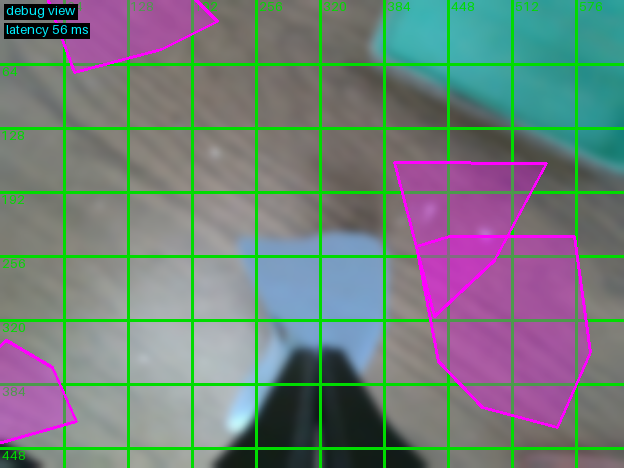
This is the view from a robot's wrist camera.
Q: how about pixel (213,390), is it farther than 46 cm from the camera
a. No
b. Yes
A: a
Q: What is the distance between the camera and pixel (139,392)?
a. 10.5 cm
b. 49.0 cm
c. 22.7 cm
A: c
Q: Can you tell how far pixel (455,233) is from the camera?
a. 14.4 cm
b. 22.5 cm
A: b
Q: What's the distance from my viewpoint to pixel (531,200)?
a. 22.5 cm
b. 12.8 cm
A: a
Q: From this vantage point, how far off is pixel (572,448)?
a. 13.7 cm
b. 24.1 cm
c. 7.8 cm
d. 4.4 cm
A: b
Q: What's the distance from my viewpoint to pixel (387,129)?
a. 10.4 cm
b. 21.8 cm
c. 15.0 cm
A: b
